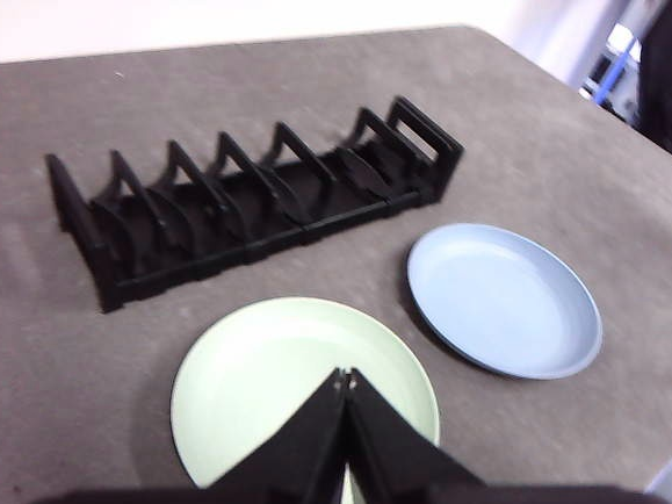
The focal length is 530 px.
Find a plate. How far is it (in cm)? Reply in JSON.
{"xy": [500, 299], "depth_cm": 55.1}
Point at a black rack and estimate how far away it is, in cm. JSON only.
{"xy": [157, 237], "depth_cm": 43.2}
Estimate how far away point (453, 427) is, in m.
0.44
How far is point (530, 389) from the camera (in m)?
0.48
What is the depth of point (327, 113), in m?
0.73
